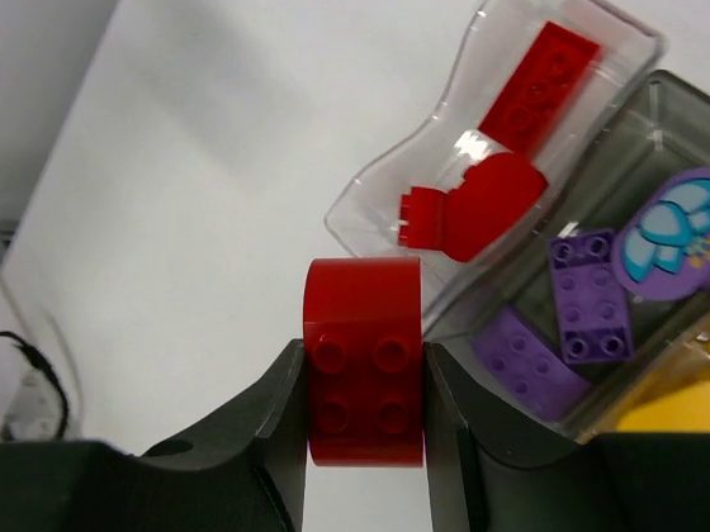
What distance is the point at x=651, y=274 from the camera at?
0.214 m, roughly.
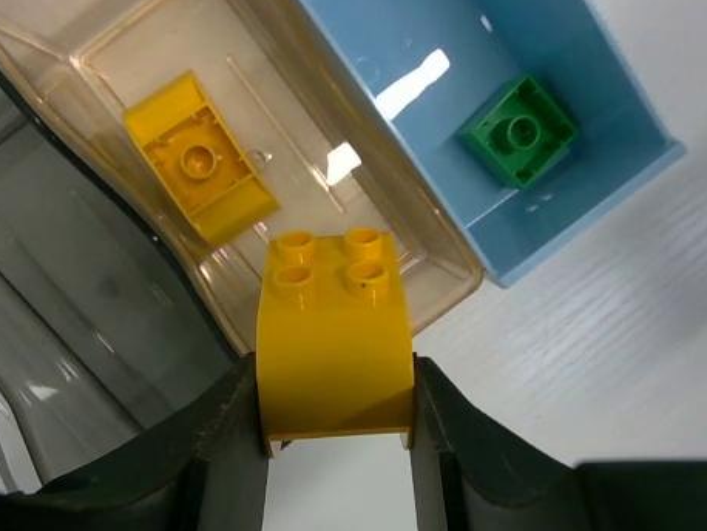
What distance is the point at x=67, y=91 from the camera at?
0.238 m, roughly.
